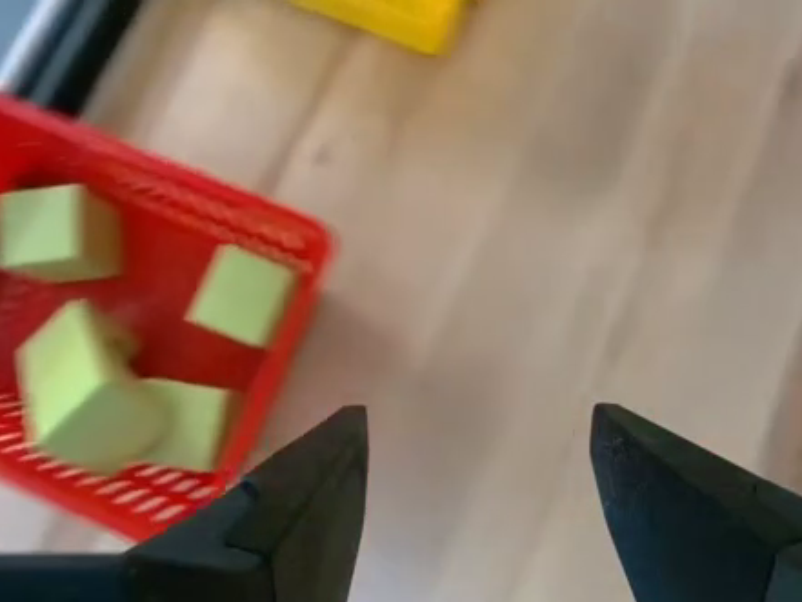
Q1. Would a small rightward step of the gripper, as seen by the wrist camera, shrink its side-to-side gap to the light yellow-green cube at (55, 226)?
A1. No.

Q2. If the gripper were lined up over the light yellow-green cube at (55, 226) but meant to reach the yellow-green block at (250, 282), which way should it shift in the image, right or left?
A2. Right.

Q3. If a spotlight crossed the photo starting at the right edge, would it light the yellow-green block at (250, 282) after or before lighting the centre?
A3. After.

